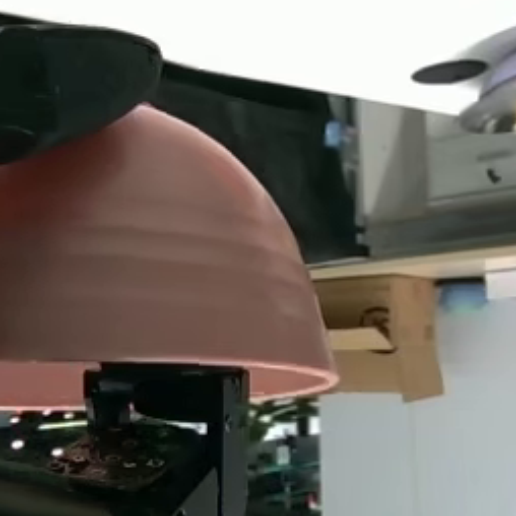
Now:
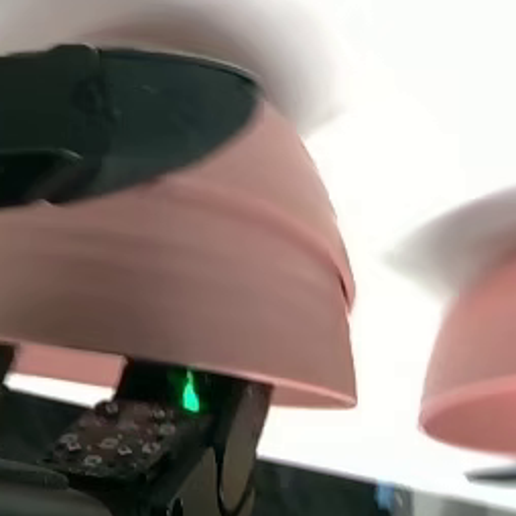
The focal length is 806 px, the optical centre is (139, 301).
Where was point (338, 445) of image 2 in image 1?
[291, 59]
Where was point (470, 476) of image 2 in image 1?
[417, 80]
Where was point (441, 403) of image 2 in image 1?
out of view
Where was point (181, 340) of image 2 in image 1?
moved
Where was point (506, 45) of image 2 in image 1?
out of view
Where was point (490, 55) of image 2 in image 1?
out of view
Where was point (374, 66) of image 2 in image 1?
out of view
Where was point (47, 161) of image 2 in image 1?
on the gripper
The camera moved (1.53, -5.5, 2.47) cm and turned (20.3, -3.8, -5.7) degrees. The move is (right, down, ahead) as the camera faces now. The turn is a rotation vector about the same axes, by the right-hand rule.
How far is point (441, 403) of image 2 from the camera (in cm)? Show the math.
Same point in image 1: out of view, so can't triangulate
Estimated depth ≈ 23.9 cm
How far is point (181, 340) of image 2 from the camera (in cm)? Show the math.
Same point in image 1: it moved, so can't triangulate
Estimated depth ≈ 11.9 cm
